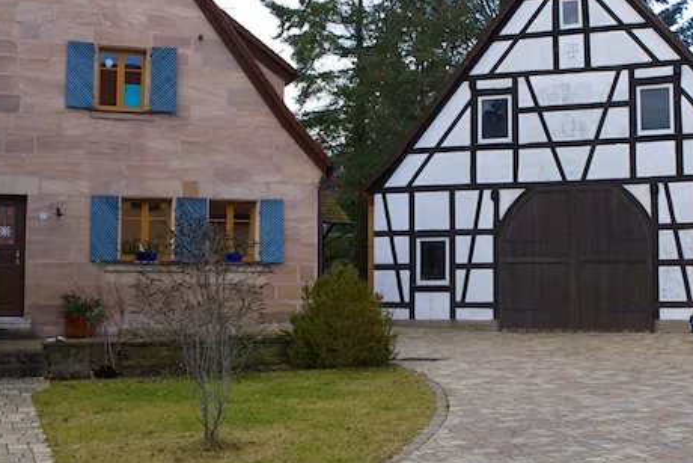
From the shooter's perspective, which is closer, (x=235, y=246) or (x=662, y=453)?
(x=662, y=453)

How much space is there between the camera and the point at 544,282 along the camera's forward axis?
2350 centimetres

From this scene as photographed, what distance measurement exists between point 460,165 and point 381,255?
9.67ft

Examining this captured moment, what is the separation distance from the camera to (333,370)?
1531cm

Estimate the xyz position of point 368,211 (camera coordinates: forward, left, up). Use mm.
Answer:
(26020, -542, 475)

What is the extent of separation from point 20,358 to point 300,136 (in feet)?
18.8

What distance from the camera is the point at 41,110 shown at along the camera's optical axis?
17.3 m

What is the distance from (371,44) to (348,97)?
2.23 meters

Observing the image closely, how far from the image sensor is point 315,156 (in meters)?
18.3

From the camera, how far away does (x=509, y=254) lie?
942 inches

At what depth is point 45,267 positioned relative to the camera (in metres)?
17.2

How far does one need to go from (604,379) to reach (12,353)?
7.96 meters

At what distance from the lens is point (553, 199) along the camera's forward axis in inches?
929

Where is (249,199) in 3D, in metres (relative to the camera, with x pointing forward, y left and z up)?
(18.16, 1.59, 0.53)

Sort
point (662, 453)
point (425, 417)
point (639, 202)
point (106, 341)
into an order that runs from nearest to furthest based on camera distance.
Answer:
point (662, 453) → point (425, 417) → point (106, 341) → point (639, 202)

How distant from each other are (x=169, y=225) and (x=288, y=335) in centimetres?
306

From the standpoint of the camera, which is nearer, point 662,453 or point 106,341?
point 662,453

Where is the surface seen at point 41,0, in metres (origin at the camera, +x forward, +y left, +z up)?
(17.34, 4.75, 3.62)

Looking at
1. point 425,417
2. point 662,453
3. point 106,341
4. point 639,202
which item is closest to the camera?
point 662,453

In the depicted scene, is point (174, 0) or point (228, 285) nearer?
point (228, 285)

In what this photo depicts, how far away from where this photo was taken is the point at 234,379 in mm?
14461

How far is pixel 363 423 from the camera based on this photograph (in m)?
10.3

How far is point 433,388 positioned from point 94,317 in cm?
631
